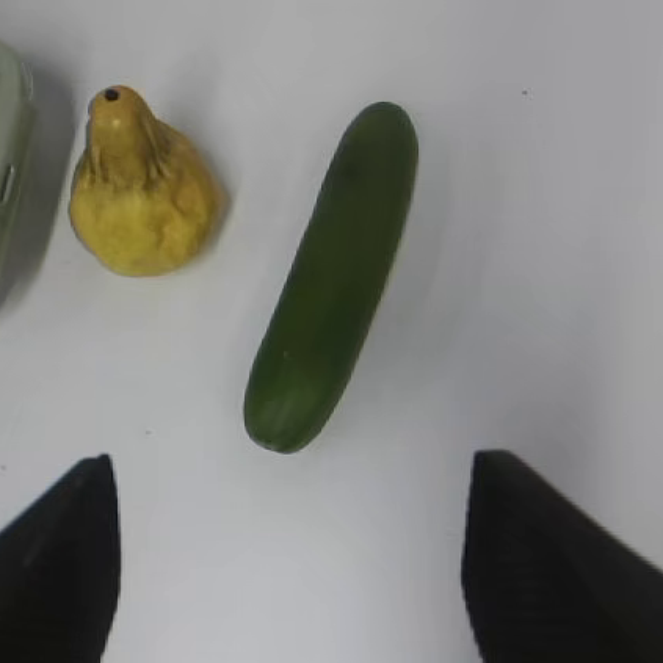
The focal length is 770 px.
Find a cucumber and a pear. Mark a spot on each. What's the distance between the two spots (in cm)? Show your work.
Cucumber: at (334, 270), depth ≈ 34.3 cm
Pear: at (140, 188), depth ≈ 32.8 cm
Gap in the image plane ≈ 9.0 cm
Depth gap = 34.3 − 32.8 = 1.5 cm
Distance = √(gap in the image plane² + depth gap²) = √(9.0² + 1.5²) = 9.1 cm
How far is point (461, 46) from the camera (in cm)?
41.2
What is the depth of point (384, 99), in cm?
40.6
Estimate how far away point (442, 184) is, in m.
0.393
